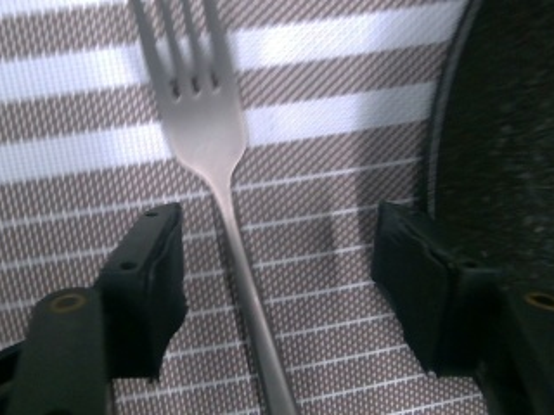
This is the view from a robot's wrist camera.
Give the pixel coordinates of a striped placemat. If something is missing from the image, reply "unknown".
(35, 130)

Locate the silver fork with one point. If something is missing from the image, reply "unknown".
(213, 147)

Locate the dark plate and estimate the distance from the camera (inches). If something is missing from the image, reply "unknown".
(535, 147), 4.7 in

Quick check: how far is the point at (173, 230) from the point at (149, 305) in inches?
0.8 in

